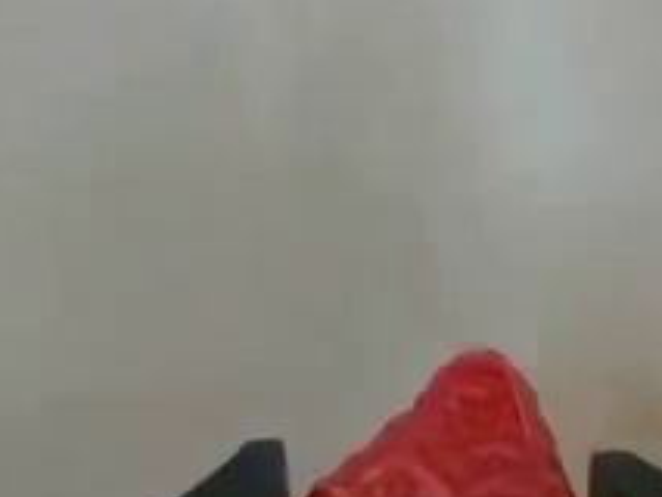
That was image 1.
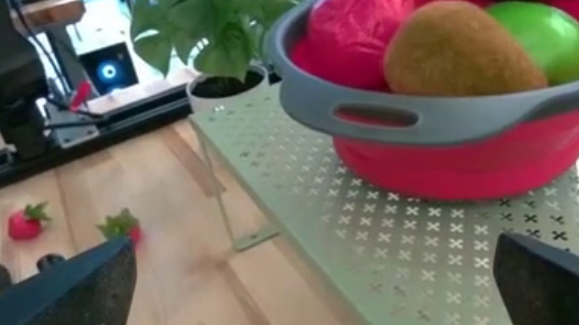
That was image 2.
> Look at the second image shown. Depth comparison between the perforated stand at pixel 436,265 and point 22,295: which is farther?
The perforated stand at pixel 436,265.
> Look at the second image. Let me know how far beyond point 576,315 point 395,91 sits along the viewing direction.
Roughly 6.0 inches.
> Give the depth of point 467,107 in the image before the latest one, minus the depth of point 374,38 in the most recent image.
-4.3 inches.
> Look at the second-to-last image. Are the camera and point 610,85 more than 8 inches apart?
No.
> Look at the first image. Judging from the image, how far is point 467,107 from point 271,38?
Roughly 1.2 inches.
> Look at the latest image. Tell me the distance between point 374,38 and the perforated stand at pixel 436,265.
Roughly 4.7 inches.
